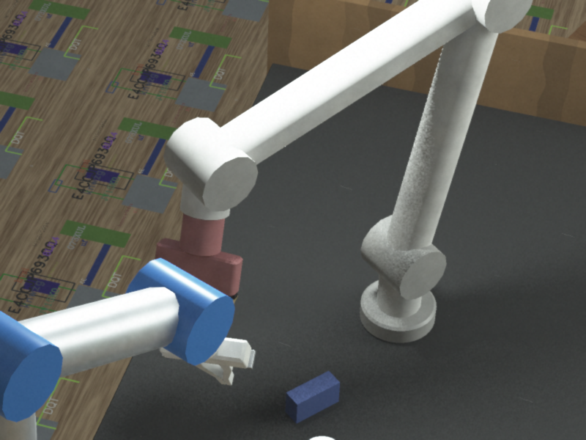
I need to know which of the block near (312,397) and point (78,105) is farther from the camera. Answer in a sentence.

Of the two, the block near (312,397) and point (78,105), the farther is point (78,105).

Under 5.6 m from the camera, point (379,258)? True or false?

True

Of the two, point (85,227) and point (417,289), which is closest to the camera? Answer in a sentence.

Of point (85,227) and point (417,289), nearest the camera position is point (417,289).

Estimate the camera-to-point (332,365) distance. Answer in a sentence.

The distance between the lens and point (332,365) is 2.90 m.

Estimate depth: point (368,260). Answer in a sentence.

Seen from the camera, point (368,260) lies at a depth of 2.89 m.

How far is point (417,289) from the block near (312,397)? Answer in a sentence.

Point (417,289) and the block near (312,397) sit about 0.24 m from each other.

